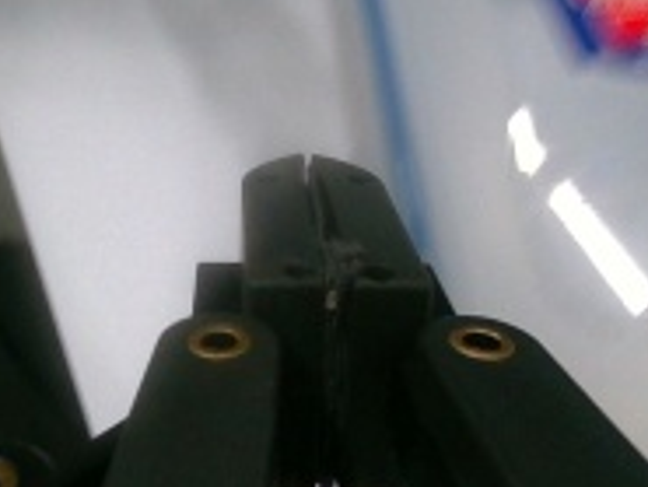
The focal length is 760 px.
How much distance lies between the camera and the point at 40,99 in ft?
0.78

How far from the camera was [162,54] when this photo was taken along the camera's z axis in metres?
0.25

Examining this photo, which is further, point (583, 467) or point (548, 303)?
point (548, 303)

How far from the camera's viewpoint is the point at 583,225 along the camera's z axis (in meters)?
0.20

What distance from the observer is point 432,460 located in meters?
0.07

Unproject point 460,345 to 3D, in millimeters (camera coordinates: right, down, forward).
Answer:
(12, 9, 75)

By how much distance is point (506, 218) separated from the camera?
7.98 inches

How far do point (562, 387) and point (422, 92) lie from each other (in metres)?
0.17

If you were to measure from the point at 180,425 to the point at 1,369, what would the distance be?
0.651ft

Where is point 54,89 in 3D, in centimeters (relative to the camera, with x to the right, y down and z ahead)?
(-8.9, -5.1, 23.9)

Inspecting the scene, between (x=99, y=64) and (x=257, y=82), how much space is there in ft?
0.18

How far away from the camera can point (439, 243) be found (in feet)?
0.65

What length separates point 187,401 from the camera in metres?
0.07

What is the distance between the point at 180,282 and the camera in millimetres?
193

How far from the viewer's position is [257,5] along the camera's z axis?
0.26 m

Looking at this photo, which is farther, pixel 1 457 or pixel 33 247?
pixel 33 247

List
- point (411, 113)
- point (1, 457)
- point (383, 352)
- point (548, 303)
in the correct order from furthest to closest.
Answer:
point (411, 113) → point (548, 303) → point (383, 352) → point (1, 457)

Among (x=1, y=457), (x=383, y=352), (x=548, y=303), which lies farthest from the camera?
(x=548, y=303)

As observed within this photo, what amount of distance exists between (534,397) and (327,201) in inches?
1.50

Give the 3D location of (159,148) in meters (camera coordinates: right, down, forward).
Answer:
(-0.049, -0.028, 0.221)

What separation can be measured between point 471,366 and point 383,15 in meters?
0.20

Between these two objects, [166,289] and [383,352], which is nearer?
[383,352]
